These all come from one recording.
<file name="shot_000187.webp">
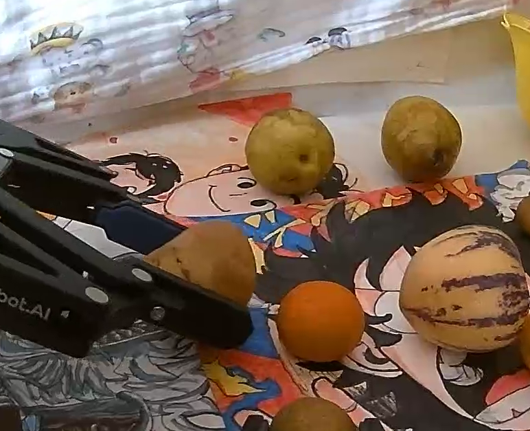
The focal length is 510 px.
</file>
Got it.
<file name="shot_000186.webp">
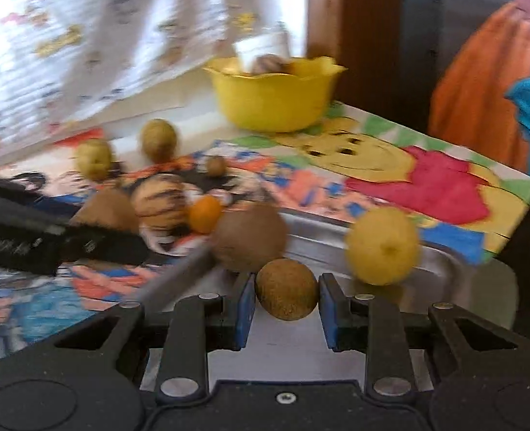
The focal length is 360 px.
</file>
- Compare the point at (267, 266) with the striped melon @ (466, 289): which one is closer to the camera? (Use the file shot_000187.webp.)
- Should be the striped melon @ (466, 289).
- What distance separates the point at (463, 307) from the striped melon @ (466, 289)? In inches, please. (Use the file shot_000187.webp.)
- Around 0.3 inches.
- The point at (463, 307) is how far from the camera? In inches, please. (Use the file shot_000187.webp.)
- Roughly 6.7 inches from the viewpoint.
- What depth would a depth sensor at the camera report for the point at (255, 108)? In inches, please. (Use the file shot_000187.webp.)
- I'd estimate 16.5 inches.
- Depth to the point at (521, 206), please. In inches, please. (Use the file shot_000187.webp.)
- Somewhere near 10.6 inches.
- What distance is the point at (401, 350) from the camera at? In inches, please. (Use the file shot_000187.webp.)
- Approximately 7.7 inches.
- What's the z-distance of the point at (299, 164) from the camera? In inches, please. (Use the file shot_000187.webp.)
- About 11.3 inches.
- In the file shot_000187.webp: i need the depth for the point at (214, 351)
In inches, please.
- 7.8 inches.
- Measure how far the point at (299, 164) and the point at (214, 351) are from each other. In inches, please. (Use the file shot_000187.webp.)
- Around 5.0 inches.
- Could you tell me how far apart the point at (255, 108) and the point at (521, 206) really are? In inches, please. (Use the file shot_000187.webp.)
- They're about 9.0 inches apart.
